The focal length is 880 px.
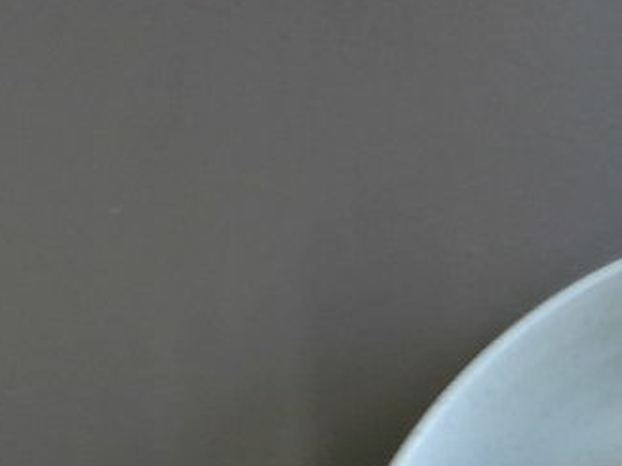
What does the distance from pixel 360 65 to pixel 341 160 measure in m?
0.020

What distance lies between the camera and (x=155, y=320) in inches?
6.86

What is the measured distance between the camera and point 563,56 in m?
0.191

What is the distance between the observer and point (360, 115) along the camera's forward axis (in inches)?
7.28

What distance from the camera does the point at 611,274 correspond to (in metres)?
0.181

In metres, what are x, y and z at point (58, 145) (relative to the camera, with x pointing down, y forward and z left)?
(-0.018, 0.177, 0.051)

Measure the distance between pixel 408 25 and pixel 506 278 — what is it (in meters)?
0.056

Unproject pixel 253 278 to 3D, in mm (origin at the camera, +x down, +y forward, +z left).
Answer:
(9, 178, 12)

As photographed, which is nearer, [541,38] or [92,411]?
[92,411]

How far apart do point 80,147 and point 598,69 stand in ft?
0.353

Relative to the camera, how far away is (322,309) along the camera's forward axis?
0.585 ft

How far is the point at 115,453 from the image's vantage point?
0.556 ft

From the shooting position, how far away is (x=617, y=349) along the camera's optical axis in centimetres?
18.4

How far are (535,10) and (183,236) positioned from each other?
0.087 m

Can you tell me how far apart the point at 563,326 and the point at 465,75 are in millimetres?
55

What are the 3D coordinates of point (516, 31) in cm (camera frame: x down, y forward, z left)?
(-4.1, 19.1, -4.2)

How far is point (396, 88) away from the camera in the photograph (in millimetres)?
186

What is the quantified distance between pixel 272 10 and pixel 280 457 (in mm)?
91

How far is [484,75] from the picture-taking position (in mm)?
189
